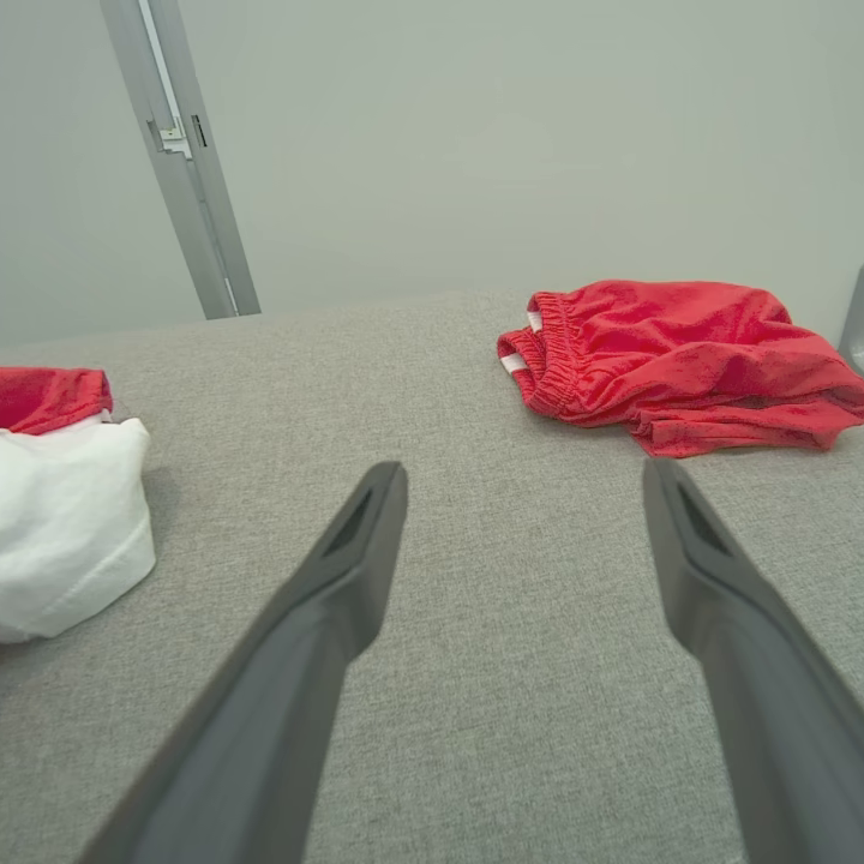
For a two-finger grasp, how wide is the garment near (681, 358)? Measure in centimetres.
The garment near (681, 358) has a width of 19 centimeters.
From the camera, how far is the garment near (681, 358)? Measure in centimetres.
The garment near (681, 358) appears at a camera distance of 30 centimeters.
